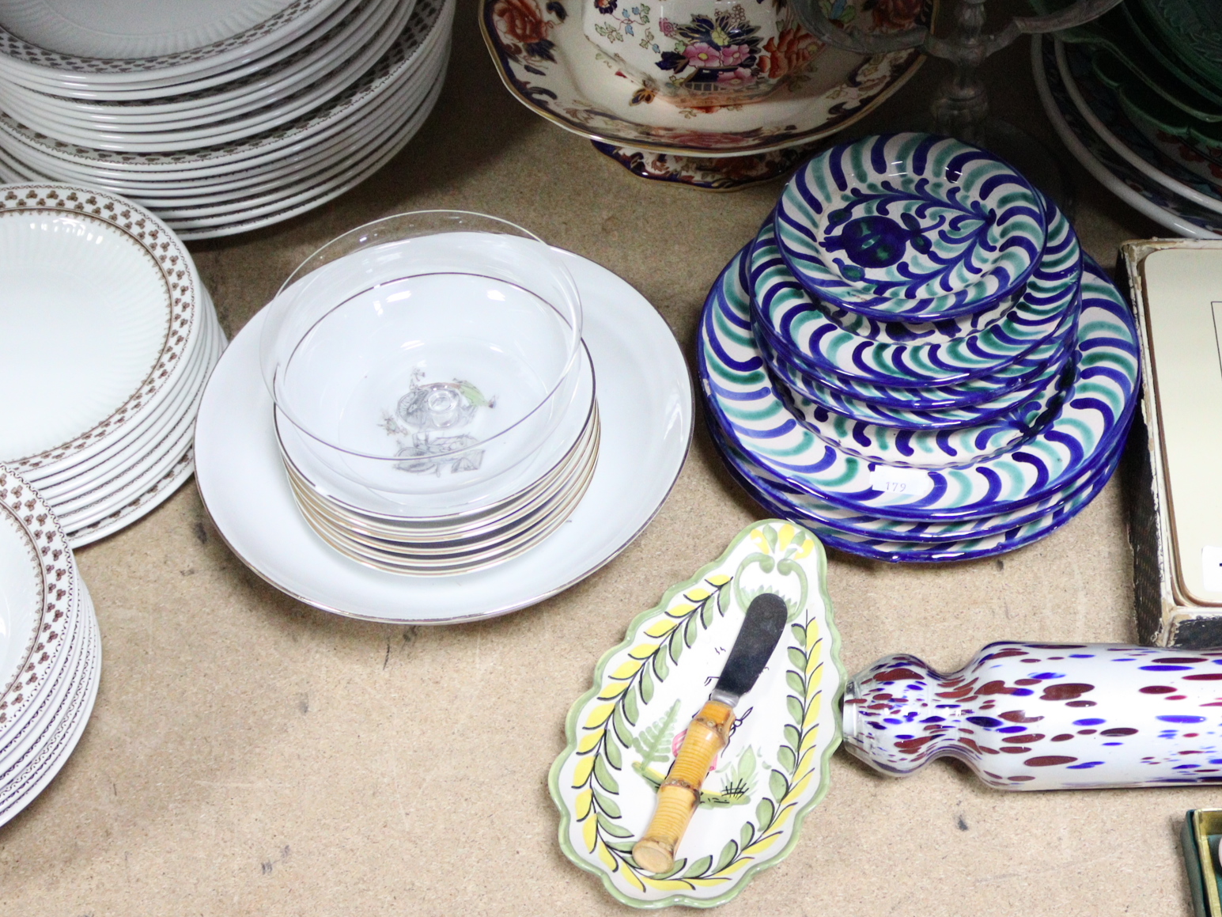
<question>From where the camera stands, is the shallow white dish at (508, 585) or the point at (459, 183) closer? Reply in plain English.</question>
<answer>Of the shallow white dish at (508, 585) and the point at (459, 183), nearest the camera position is the shallow white dish at (508, 585).</answer>
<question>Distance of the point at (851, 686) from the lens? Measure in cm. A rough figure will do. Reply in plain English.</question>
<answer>Seen from the camera, the point at (851, 686) lies at a depth of 103 cm.</answer>
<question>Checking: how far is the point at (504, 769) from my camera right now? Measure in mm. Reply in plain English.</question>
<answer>From the viewpoint of this photo, the point at (504, 769) is 1034 mm away.</answer>
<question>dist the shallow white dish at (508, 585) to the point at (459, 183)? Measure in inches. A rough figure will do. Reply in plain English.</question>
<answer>Going straight from the shallow white dish at (508, 585) to the point at (459, 183) covers 10 in.</answer>
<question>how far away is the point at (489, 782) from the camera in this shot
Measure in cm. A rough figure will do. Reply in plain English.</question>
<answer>The estimated depth of the point at (489, 782) from the camera is 103 cm.</answer>
